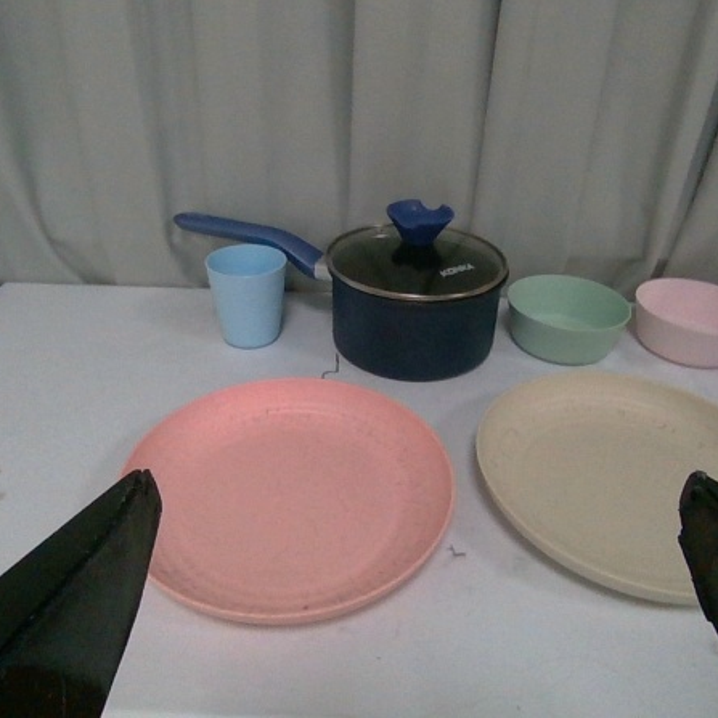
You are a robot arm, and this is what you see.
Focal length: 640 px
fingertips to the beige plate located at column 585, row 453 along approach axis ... 12.1 inches.
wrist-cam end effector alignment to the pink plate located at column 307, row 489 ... Left 1.5 inches, then down 9.9 inches.
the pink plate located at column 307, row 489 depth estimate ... 18.0 inches.
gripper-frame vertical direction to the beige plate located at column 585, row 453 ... Down.
